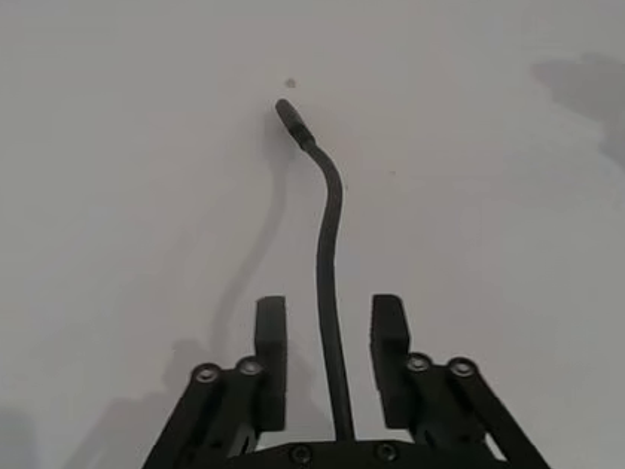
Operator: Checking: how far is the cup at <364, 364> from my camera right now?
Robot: I can't spot any cup.
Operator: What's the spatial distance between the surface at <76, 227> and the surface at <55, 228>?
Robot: 0.3 inches.
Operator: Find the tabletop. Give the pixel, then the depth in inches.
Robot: <551, 294>, 8.6 inches
